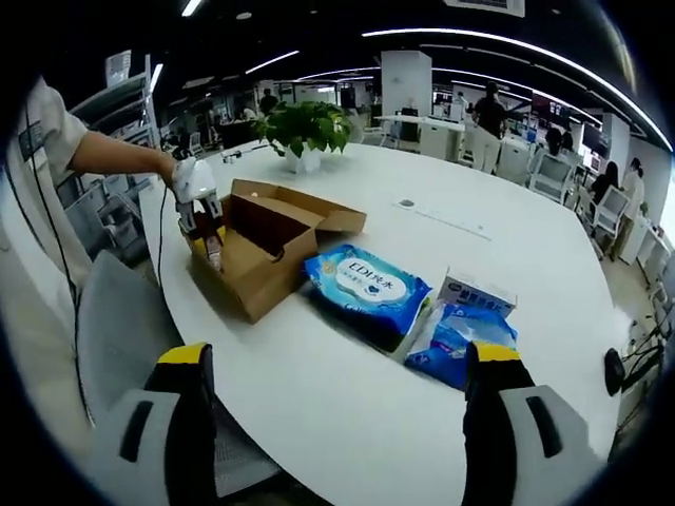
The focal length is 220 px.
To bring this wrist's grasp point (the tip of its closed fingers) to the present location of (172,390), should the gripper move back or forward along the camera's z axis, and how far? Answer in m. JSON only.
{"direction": "back", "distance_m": 0.071}

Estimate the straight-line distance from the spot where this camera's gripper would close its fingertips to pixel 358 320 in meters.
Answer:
0.157

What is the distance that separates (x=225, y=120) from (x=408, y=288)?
6456 mm

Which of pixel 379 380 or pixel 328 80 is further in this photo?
pixel 328 80

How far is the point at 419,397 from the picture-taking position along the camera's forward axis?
0.210m

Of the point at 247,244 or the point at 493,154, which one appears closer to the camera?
the point at 247,244

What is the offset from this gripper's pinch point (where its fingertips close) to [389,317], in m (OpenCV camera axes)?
(0.050, 0.027, 0.125)

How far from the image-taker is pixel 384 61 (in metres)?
4.010

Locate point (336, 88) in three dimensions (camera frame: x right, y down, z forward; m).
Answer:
(-0.050, -4.375, 4.901)

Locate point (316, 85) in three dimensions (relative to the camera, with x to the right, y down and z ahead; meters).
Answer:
(-0.589, -4.396, 4.806)

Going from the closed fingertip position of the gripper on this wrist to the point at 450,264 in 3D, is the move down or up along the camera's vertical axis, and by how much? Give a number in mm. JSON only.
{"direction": "up", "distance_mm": 26}

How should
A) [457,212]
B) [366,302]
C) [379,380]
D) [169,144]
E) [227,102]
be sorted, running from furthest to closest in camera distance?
[227,102] > [169,144] > [457,212] > [366,302] > [379,380]

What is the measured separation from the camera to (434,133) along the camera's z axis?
2.610 meters

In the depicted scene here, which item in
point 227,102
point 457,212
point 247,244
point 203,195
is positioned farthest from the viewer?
point 227,102

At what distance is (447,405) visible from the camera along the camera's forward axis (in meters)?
0.195

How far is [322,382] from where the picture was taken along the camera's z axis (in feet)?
0.782

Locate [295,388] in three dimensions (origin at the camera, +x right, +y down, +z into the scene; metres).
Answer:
(-0.053, 0.172, 0.231)

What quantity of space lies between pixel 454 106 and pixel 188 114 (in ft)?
22.079

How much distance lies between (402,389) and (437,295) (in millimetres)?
167

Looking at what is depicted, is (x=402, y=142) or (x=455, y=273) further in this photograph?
(x=402, y=142)

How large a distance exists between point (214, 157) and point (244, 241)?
135.1 cm

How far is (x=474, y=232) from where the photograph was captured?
46.6 centimetres

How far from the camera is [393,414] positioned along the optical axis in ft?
0.648

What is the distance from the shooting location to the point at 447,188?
0.672 metres

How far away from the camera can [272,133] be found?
27.13 inches

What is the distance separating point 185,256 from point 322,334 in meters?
0.400

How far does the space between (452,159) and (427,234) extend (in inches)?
124.78
